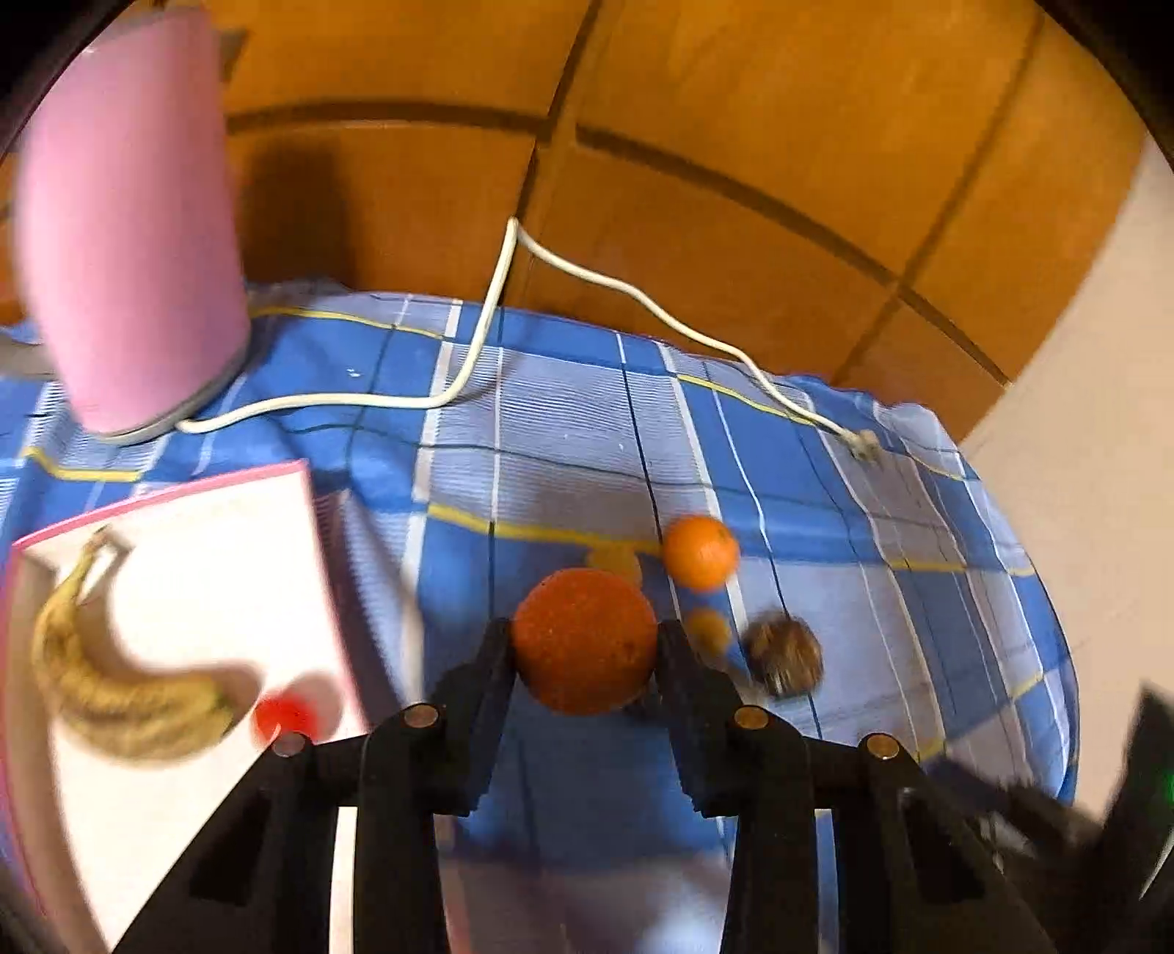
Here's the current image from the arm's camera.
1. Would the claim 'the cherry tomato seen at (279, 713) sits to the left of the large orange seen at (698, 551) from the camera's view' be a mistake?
No.
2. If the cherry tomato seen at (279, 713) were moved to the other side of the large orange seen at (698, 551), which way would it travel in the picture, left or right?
Right.
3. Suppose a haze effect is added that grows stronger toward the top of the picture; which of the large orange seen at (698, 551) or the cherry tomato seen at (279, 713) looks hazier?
The large orange.
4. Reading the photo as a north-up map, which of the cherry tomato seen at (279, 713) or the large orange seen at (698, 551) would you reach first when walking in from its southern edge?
The cherry tomato.
